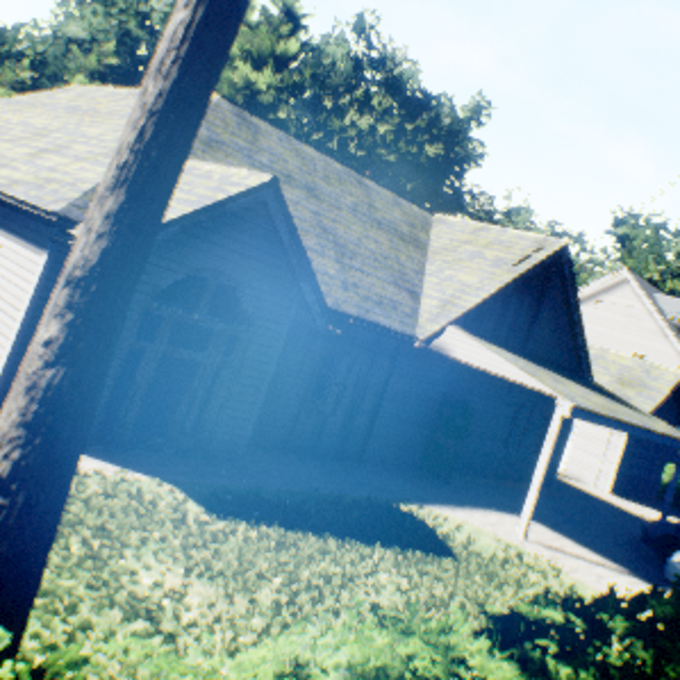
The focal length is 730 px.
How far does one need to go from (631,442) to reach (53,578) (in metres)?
27.5

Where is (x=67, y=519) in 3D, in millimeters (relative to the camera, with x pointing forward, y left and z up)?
(9415, 3331, -2130)

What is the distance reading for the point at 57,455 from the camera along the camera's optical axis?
5692mm

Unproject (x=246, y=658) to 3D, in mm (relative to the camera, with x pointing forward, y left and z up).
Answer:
(4110, 480, -1629)

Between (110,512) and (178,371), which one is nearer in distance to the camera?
(110,512)

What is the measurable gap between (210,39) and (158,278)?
7.56 metres

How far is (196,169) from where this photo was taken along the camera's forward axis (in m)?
14.2

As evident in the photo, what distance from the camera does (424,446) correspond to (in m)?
21.1

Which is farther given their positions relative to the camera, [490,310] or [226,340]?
[490,310]

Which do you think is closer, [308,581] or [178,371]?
[308,581]

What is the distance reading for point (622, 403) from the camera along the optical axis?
22934mm

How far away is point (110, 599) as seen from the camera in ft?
26.2

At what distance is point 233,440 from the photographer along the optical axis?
14748mm

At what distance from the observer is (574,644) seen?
6198mm

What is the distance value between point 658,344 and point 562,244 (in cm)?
2802

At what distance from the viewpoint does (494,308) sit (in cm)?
2164

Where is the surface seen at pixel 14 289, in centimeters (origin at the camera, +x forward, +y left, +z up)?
(1289, 569, 94)

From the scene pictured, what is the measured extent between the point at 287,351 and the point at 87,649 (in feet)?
32.6

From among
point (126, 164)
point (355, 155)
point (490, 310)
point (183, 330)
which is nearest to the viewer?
point (126, 164)

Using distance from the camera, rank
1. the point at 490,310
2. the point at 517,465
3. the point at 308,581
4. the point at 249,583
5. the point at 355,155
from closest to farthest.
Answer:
the point at 249,583 < the point at 308,581 < the point at 490,310 < the point at 517,465 < the point at 355,155

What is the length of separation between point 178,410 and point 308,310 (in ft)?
10.5

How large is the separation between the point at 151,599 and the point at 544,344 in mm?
18388

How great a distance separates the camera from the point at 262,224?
44.9 feet
